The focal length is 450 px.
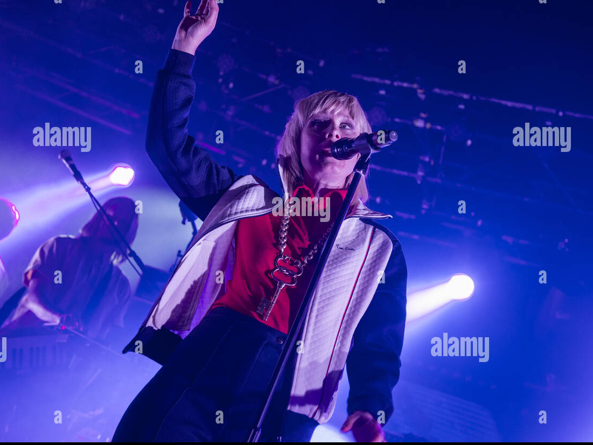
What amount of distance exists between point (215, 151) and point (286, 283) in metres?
3.92

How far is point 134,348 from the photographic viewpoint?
1.61 metres

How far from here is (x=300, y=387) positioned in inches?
62.5

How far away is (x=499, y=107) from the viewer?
4.77 m

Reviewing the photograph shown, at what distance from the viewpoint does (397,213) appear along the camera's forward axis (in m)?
5.76

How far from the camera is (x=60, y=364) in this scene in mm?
3916

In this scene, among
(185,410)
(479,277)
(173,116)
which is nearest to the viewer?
(185,410)

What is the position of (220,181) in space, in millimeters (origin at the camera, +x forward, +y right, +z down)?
(1942, -324, -173)

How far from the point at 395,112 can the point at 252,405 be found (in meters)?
4.01

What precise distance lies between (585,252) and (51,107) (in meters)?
6.44

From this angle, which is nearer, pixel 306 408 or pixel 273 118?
pixel 306 408

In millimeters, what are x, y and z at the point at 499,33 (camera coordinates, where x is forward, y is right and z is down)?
(4375, 1949, -1820)

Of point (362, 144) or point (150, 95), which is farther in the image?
point (150, 95)

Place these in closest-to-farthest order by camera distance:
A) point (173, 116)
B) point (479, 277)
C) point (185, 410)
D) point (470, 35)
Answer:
point (185, 410), point (173, 116), point (470, 35), point (479, 277)

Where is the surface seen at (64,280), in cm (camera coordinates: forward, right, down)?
(431, -221, 56)

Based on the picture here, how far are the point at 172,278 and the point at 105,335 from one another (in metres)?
3.28

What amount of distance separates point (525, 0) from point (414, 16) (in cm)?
98

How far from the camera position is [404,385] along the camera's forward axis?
5.43 m

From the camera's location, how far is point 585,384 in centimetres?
578

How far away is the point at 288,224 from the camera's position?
1.89 meters

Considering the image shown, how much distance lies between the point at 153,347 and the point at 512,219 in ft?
16.3

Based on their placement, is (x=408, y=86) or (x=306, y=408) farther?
(x=408, y=86)

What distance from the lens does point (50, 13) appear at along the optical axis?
15.3 feet
